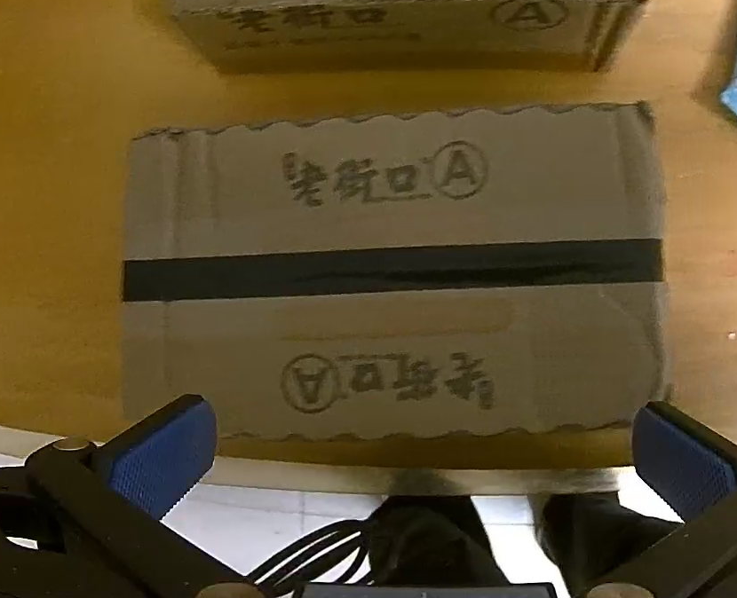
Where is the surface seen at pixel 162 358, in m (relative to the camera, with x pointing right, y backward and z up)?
(-0.083, -0.258, -0.024)

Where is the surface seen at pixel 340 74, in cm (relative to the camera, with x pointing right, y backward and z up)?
(-1.6, -33.9, 12.0)

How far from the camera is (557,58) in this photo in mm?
304

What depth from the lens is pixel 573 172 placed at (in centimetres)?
24.3

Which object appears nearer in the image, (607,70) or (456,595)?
(456,595)

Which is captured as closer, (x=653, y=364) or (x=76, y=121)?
(x=653, y=364)

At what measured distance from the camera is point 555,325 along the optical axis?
241mm

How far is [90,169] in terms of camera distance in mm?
359

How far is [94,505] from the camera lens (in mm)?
80

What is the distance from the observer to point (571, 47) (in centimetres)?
29.2

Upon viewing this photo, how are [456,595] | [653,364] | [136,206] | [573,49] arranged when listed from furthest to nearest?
[573,49] → [136,206] → [653,364] → [456,595]

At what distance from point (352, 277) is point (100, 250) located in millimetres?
180

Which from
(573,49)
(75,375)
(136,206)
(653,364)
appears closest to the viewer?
(653,364)

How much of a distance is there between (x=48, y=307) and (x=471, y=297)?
25.2 centimetres

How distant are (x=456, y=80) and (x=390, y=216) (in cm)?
12.2

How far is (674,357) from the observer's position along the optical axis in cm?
31.2

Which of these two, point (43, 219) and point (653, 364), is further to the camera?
point (43, 219)

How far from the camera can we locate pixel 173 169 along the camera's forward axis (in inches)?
10.36

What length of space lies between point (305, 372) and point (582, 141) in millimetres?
140

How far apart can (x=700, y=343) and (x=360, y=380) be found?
184 millimetres

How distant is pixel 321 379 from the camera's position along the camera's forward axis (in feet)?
0.821

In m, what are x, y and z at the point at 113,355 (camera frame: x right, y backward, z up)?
(-0.142, -0.347, -0.032)

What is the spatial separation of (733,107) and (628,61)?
0.064m
